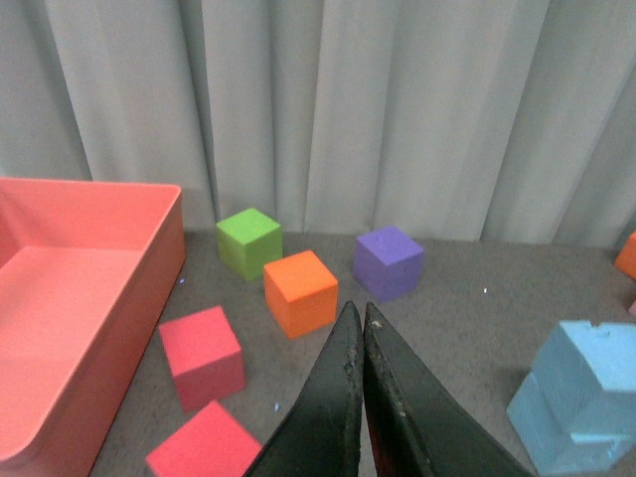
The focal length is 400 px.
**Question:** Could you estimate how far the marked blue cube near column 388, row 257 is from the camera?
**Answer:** The range from the camera to the marked blue cube near column 388, row 257 is 455 millimetres.

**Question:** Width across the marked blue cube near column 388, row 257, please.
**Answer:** To grasp the marked blue cube near column 388, row 257, the gripper must open about 93 millimetres.

